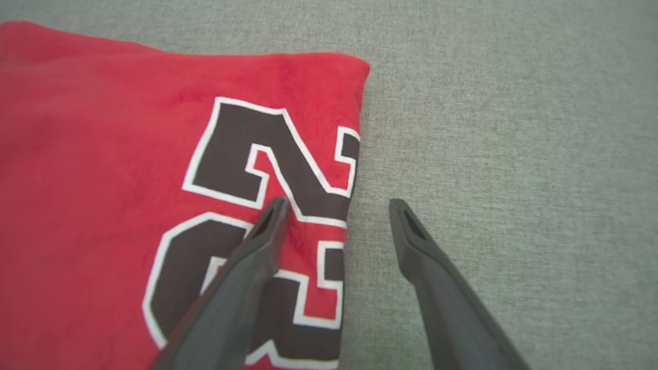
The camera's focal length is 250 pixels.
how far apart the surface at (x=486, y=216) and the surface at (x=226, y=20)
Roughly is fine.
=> 17 cm
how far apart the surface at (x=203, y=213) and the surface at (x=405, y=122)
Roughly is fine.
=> 10 cm
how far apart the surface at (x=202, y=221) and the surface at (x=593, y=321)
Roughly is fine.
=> 16 cm
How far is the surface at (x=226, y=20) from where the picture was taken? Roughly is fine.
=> 15 cm
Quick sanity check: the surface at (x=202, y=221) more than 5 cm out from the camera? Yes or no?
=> Yes
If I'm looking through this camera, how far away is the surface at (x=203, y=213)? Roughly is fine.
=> 9 cm
